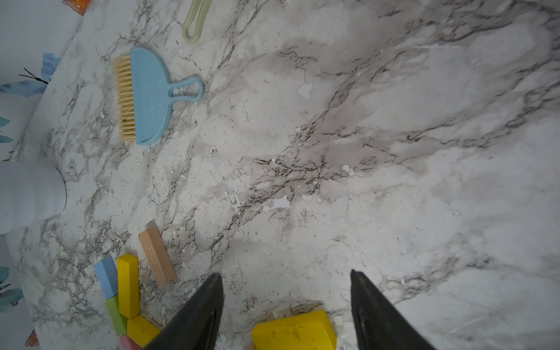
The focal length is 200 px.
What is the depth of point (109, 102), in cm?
30.8
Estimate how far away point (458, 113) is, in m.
0.145
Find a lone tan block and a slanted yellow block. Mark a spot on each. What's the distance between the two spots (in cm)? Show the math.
Lone tan block: at (157, 255), depth ~ 27.3 cm
Slanted yellow block: at (126, 285), depth ~ 30.6 cm
Difference across the image ~ 9.0 cm
Depth difference = 30.6 - 27.3 = 3.3 cm
Straight-line distance = sqrt(difference across the image**2 + depth difference**2) = sqrt(9.0**2 + 3.3**2) = 9.6 cm
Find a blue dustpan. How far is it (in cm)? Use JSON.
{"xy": [151, 94], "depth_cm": 26.1}
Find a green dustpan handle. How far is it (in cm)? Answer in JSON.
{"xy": [194, 23], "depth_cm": 23.0}
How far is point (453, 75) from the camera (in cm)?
14.4
